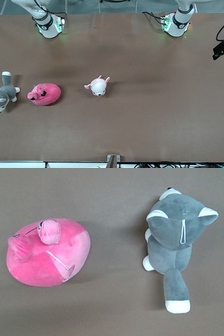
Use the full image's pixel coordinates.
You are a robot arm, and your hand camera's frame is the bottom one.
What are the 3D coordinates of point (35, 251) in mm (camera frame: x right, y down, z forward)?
(-146, -1, 449)

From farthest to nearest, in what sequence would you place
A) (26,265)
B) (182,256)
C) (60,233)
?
(182,256) → (26,265) → (60,233)

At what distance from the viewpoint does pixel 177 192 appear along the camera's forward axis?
1.690 ft

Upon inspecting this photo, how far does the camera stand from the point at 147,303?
0.618m

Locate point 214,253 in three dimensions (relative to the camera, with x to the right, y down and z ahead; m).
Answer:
(0.263, 0.004, 0.615)

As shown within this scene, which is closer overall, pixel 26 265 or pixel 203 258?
pixel 26 265

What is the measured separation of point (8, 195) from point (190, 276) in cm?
50.7

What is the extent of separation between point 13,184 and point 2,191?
0.033 metres

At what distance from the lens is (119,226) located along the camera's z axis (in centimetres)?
60.5

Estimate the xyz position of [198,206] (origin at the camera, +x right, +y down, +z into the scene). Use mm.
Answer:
(168, -88, 463)

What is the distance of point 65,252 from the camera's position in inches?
18.61

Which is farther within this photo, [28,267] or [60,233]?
[28,267]

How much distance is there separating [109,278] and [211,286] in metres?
0.268

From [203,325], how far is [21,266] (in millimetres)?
480

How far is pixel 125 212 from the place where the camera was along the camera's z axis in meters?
0.604

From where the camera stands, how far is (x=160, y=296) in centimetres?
61.8

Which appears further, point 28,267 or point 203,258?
point 203,258

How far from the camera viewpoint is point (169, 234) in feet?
1.543

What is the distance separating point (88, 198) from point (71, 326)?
33.4 cm

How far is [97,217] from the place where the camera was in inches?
23.71

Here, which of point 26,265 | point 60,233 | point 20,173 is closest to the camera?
point 60,233

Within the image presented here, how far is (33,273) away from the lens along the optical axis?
485mm
